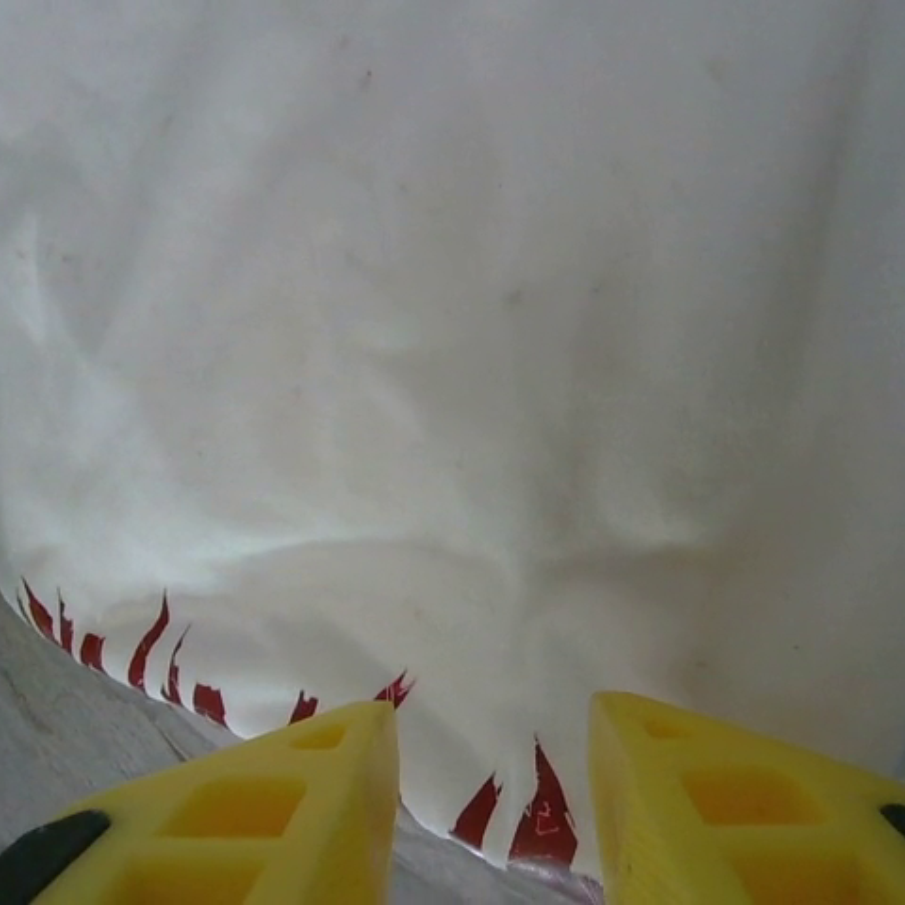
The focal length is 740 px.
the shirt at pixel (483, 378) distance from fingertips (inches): 2.0
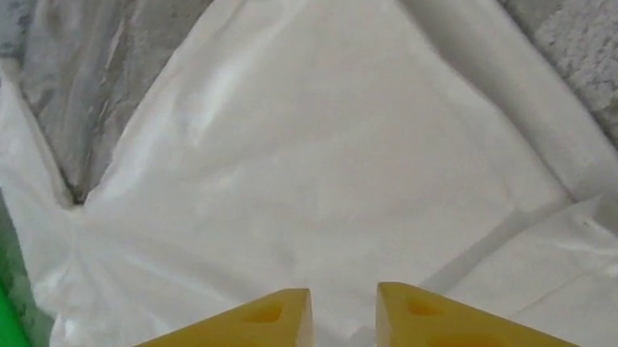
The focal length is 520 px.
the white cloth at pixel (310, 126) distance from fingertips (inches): 7.1
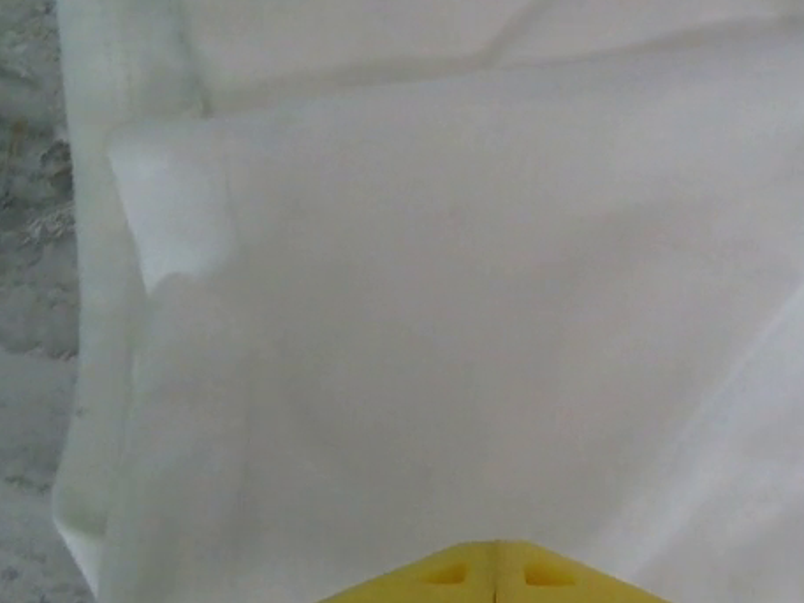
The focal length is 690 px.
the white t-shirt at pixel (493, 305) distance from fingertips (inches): 3.0
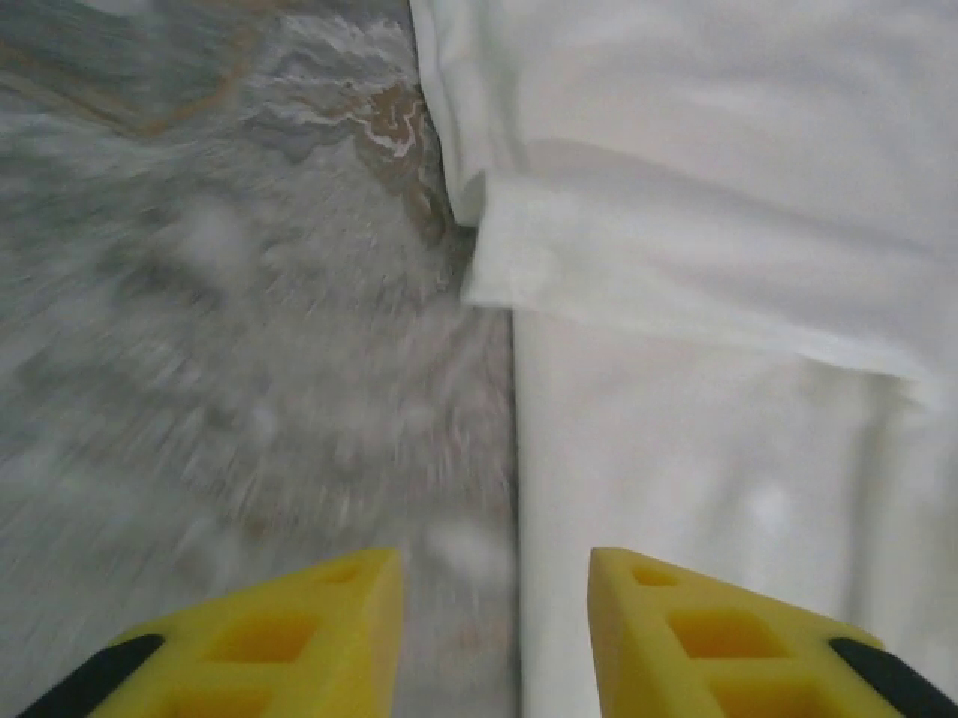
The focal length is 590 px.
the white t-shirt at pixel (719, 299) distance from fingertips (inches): 5.5
